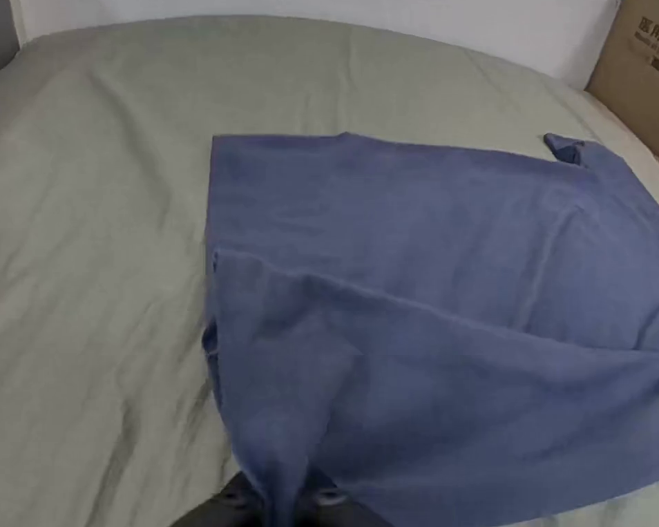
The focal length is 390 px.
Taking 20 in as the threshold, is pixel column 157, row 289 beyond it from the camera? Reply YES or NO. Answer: NO
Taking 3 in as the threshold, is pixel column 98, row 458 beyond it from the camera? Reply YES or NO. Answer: YES
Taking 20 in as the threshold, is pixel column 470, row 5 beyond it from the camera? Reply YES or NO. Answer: YES
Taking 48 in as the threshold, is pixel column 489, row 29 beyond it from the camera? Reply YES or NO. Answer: NO
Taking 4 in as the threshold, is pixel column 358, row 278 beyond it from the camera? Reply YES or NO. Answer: YES
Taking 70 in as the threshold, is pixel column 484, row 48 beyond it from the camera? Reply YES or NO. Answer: NO
